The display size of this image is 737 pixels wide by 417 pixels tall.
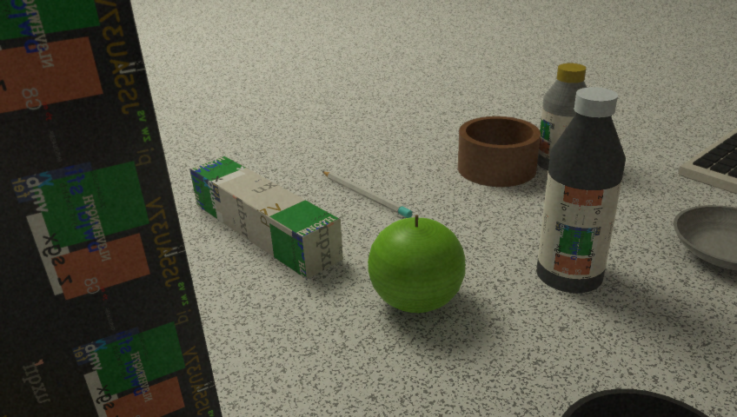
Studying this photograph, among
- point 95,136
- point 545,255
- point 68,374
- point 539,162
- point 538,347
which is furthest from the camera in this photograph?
point 539,162

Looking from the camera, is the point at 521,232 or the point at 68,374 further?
the point at 521,232

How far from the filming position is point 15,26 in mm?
212

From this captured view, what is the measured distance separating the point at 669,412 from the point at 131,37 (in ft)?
0.973

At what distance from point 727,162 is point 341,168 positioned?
17.14 inches

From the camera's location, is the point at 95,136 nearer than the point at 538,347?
Yes

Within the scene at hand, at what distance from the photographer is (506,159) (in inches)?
27.02

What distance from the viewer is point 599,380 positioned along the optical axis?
45.1 centimetres

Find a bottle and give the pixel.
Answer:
[581,195]

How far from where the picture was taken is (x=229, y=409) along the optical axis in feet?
1.442

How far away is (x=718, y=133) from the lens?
0.806m

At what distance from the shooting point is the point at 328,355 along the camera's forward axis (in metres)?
0.482

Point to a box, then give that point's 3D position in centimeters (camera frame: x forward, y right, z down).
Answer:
(268,215), at (57.7, -9.1, 0.7)

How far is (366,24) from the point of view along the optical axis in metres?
1.351

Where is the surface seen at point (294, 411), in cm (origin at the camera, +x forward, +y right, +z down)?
(43.6, -5.2, 14.1)

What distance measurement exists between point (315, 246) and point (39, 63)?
356 millimetres

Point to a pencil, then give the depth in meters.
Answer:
(369, 195), 0.685 meters

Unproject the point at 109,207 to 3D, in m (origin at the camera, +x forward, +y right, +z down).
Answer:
(0.255, -0.105, -0.001)

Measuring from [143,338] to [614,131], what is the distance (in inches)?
14.50

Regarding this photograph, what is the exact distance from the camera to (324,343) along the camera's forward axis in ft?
1.621
